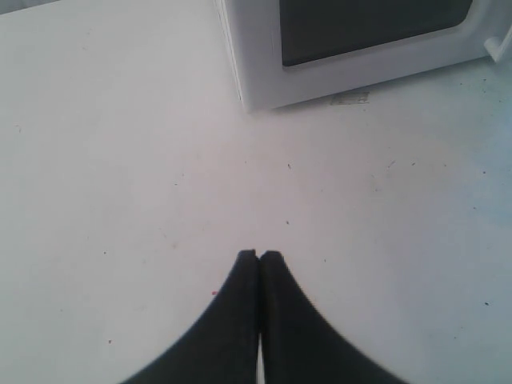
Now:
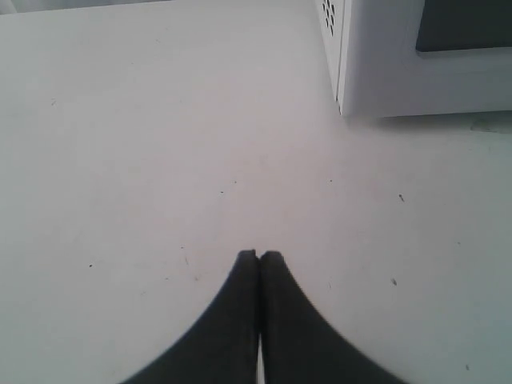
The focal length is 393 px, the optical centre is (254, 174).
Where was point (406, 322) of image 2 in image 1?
[293, 245]
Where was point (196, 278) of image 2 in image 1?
[173, 246]
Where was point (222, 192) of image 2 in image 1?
[175, 184]
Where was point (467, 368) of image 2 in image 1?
[323, 262]
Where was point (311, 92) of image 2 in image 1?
[222, 86]
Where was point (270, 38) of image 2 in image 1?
[180, 30]
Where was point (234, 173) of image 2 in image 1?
[179, 168]
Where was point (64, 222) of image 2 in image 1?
[74, 227]
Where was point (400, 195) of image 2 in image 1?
[288, 164]
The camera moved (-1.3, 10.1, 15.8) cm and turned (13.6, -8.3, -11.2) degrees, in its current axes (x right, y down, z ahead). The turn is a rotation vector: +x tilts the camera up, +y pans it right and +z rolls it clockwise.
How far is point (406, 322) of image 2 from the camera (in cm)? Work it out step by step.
Match in image 1: (293, 245)
Lens distortion: small
With the camera's turn undone = (293, 245) rotated by (-13.6, 8.3, 11.2) degrees = (331, 363)
Shift in x = 331 − 406 = -75 px
Pixels from centre = 331 − 254 = 77 px
Depth = (focal length × move right − pixels from centre × move ahead) / shift = (393 × (-1.3) − 77 × 15.8) / (-75) = (-510.9 − 1216.6) / (-75) = -1727.5 / (-75) = 23.0 cm
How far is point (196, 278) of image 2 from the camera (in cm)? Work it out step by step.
Match in image 1: (173, 246)
Lens distortion: small
With the camera's turn undone = (173, 246) rotated by (-13.6, 8.3, 11.2) degrees = (205, 333)
Shift in y = 333 − 278 = 55 px
Pixels from centre = 333 − 174 = 159 px
Depth = (focal length × move down − pixels from centre × move ahead) / shift = (393 × 10.1 − 159 × 15.8) / 55 = (3969.3 − 2512.2) / 55 = 1457.1 / 55 = 26.5 cm
